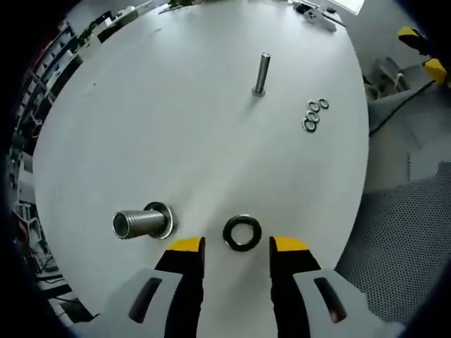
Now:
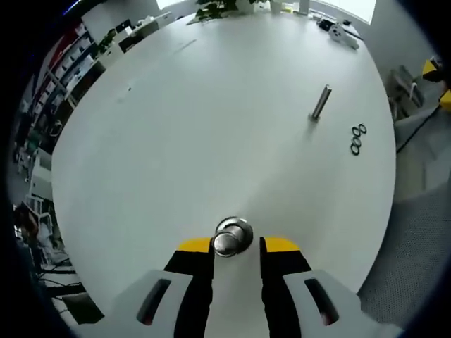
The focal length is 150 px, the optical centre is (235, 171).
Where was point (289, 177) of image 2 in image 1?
[220, 158]
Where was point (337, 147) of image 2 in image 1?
[287, 123]
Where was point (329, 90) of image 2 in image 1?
[267, 58]
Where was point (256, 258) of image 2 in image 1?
hidden
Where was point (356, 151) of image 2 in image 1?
[312, 128]
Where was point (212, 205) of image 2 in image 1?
[144, 190]
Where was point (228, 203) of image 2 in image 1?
[158, 187]
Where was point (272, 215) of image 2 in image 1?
[200, 201]
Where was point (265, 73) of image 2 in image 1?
[214, 53]
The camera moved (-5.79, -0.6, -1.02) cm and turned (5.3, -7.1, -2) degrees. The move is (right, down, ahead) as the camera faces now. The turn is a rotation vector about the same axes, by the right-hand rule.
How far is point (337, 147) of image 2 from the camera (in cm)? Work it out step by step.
Same point in image 1: (287, 123)
Lens distortion: too large to triangulate
Depth: about 16.7 cm
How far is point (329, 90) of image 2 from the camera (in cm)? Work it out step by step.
Same point in image 1: (267, 58)
Lens distortion: too large to triangulate
Depth: about 12.6 cm
